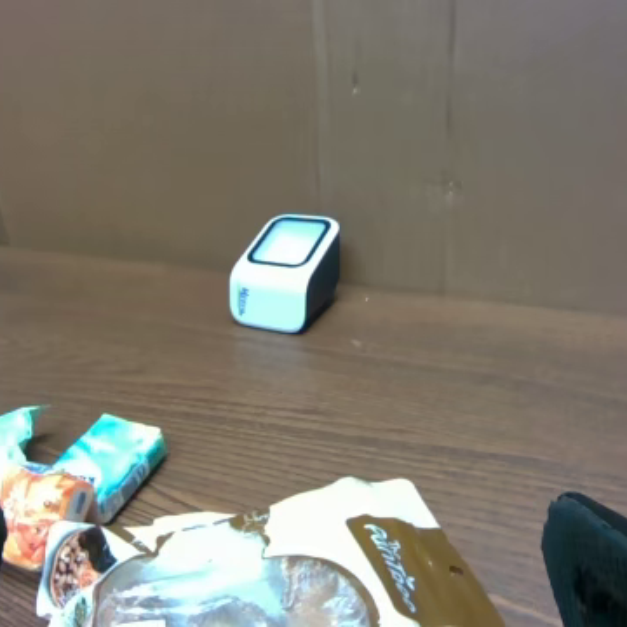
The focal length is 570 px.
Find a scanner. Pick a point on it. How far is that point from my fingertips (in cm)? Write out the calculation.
Where the fingertips would meet: pixel (275, 518), depth: about 9.5 cm
Scanner: pixel (286, 272), depth: about 56.3 cm
Ahead = object depth - fingertip depth = 56.3 - 9.5 = 46.8 cm
Right of the fingertips: about 1.0 cm
Down from the fingertips: about -7.3 cm
Total distance = sqrt(ahead^2 + right^2 + down^2) = sqrt(46.8^2 + 1.0^2 + (-7.3)^2) = 47.4 cm
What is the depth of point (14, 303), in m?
0.716
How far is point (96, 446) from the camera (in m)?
0.381
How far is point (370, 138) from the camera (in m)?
0.605
